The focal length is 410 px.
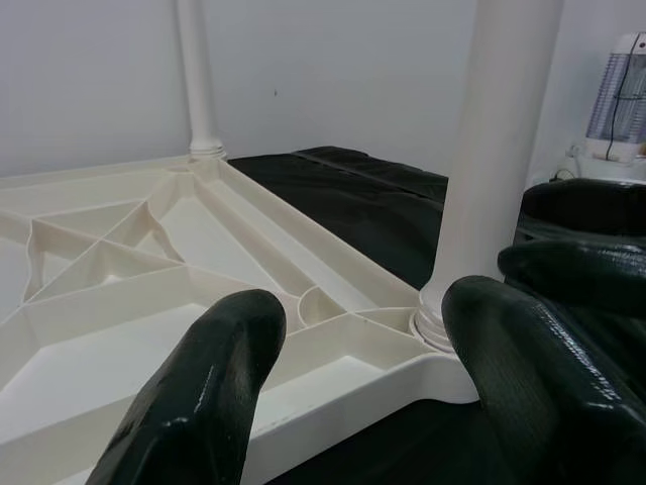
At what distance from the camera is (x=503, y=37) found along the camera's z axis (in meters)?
0.174

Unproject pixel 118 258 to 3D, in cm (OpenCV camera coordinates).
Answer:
(-16.5, 1.0, 31.3)

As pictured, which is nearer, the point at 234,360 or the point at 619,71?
the point at 234,360

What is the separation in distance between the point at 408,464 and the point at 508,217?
0.127 meters

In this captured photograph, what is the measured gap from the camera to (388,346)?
23.1 centimetres

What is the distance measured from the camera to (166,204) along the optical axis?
439 mm

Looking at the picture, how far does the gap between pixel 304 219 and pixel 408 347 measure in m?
0.184

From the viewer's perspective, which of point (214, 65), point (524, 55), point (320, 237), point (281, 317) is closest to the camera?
point (281, 317)

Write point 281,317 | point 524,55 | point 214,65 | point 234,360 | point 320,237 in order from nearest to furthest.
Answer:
point 234,360, point 281,317, point 524,55, point 320,237, point 214,65

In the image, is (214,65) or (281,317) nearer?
(281,317)

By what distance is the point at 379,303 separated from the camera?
0.288 metres

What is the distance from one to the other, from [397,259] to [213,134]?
13.81 inches

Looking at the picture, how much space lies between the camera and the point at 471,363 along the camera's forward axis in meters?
0.089

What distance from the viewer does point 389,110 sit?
2.752 ft

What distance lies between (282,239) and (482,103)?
223mm

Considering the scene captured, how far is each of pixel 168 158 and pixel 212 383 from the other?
21.59 inches

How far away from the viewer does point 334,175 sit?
23.67 inches

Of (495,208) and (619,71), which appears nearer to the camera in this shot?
(495,208)

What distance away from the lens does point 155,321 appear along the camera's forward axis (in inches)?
10.64

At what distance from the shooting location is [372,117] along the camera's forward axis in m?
0.825

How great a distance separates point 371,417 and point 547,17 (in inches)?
7.59

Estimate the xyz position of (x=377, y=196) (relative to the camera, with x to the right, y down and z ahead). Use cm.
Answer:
(5.6, -6.2, 51.9)

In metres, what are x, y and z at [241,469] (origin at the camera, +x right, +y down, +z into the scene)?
(-0.017, 0.042, 0.077)
